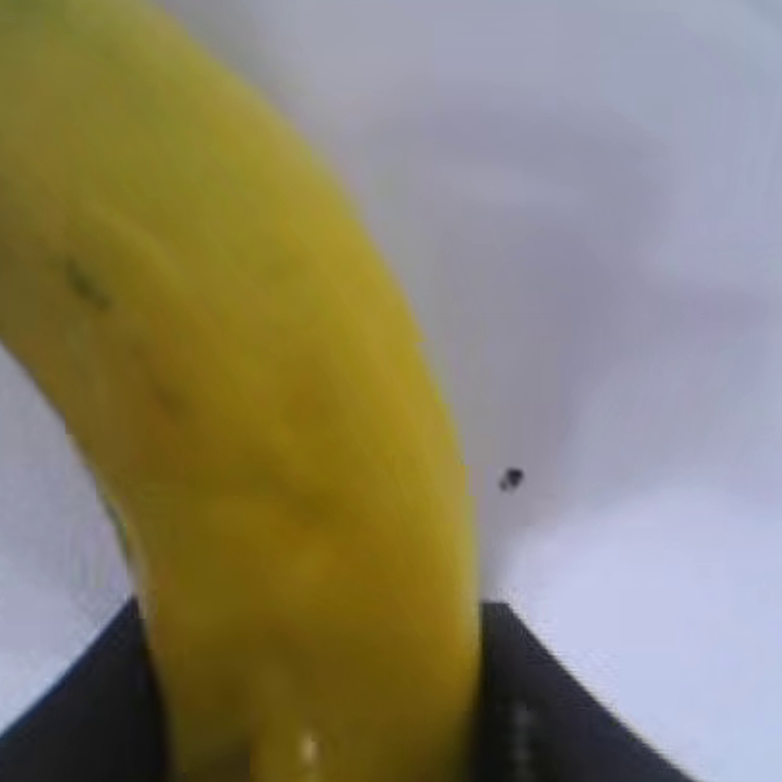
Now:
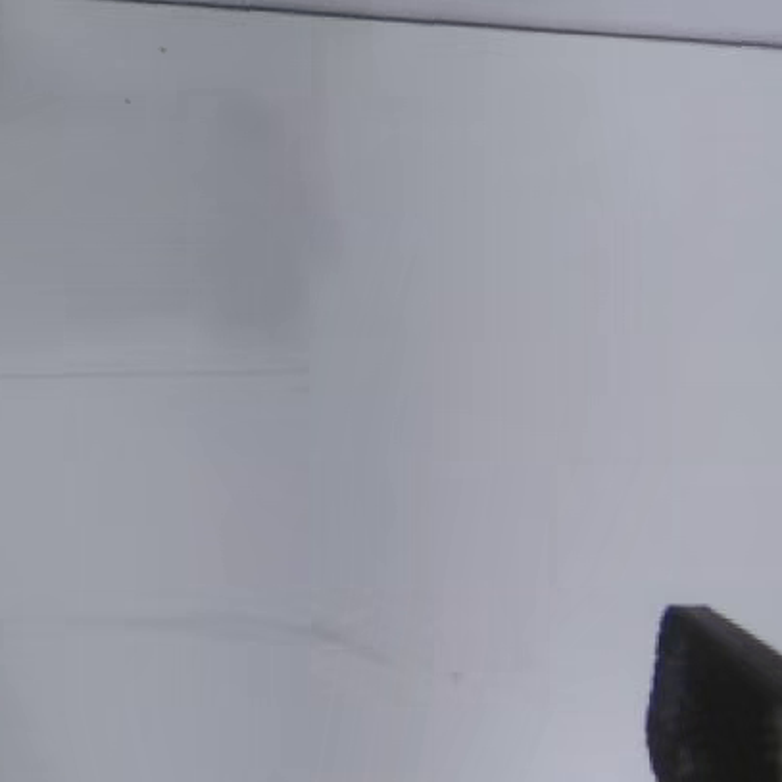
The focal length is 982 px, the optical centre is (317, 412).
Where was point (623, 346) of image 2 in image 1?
out of view
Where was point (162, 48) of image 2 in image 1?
out of view
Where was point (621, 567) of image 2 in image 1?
out of view
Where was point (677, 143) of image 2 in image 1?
out of view
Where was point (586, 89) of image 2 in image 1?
out of view
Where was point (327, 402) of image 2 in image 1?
out of view
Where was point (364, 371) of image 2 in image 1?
out of view
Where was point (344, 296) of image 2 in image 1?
out of view
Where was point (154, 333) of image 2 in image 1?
out of view
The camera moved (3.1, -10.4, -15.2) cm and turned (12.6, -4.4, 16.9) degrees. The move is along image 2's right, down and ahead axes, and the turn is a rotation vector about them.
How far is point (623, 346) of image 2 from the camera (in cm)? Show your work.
Match in image 1: out of view, so can't triangulate
Estimated depth ≈ 28.4 cm
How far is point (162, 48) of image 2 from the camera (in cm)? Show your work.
Match in image 1: out of view, so can't triangulate
Estimated depth ≈ 28.7 cm
